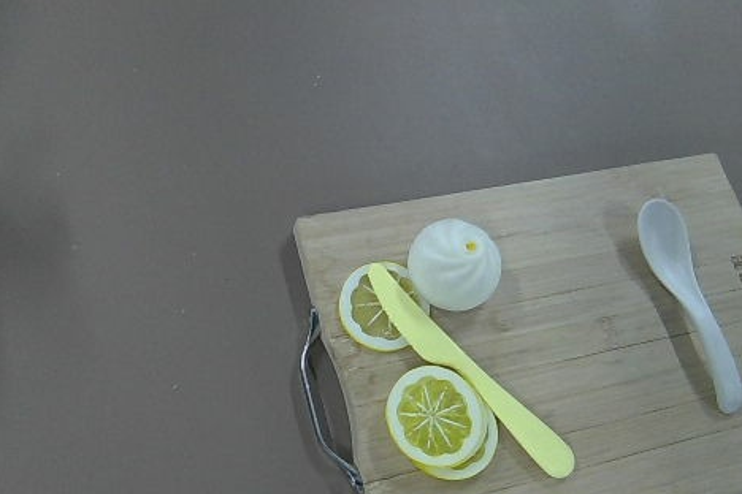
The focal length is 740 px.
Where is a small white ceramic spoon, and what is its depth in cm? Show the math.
Pixel: (663, 238)
Endpoints: (650, 200), (727, 411)
Span in pixels = sqrt((727 - 650)**2 + (411 - 200)**2) = 225 px
True span ~ 15.1 cm
Depth = focal length * true span / span in pixels = 740 * 15.1 / 225 = 49.7 cm
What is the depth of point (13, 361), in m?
0.429
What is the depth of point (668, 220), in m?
0.514
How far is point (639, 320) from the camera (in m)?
0.502
